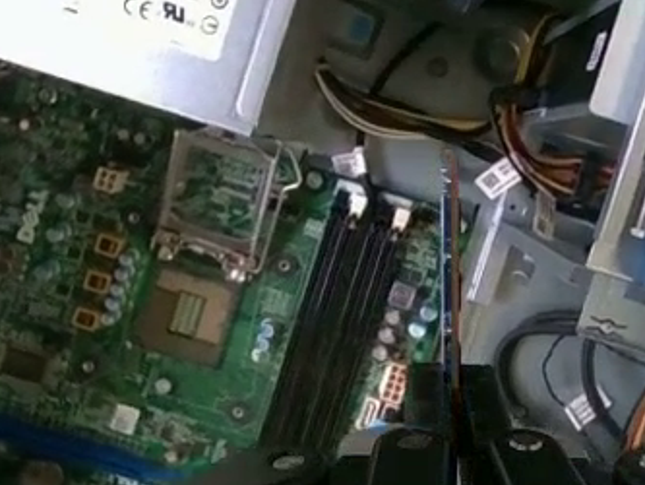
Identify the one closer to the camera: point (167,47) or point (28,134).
point (167,47)
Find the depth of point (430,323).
37.3 centimetres
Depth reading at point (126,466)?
38.5 centimetres
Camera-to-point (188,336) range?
38.1 centimetres
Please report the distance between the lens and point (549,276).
38.1 centimetres
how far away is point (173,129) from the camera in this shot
36.8 centimetres
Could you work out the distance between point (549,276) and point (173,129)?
19.9 centimetres
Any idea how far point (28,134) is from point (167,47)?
17.7 centimetres
